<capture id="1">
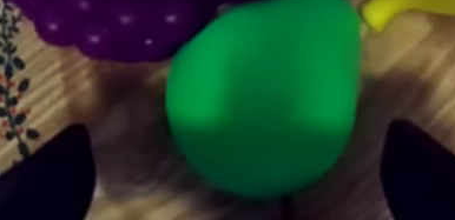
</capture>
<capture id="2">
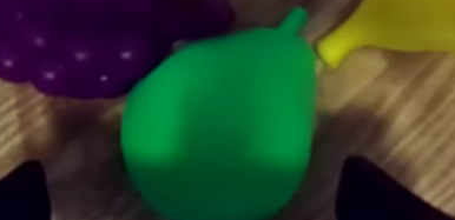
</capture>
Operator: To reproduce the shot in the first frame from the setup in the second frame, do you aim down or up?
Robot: down
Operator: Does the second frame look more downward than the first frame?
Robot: no
